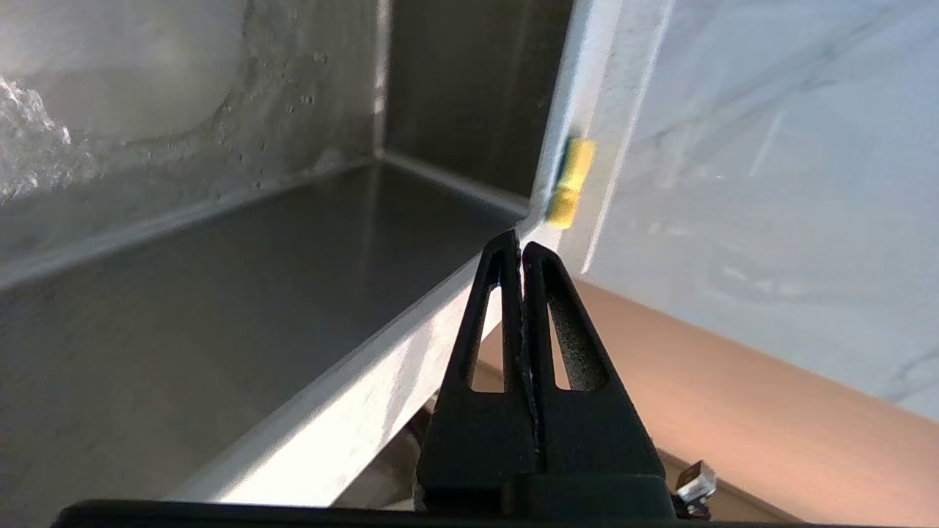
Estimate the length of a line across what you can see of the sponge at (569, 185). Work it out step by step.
True size: about 10.3 cm
Edge pixels: (557, 227), (584, 137)
Apparent size = sqrt((584 - 557)^2 + (227 - 137)^2) = 94 px
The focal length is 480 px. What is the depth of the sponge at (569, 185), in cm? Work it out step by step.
Distance from the camera = focal length * true size / apparent size = 480 * 10.3 / 94 = 52.6 cm
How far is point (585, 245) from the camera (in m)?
0.648
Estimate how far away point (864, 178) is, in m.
0.485
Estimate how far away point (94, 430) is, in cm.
23.4
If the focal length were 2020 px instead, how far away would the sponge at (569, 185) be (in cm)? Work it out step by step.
Distance from the camera = focal length * true size / apparent size = 2020 * 10.3 / 94 = 221.3 cm
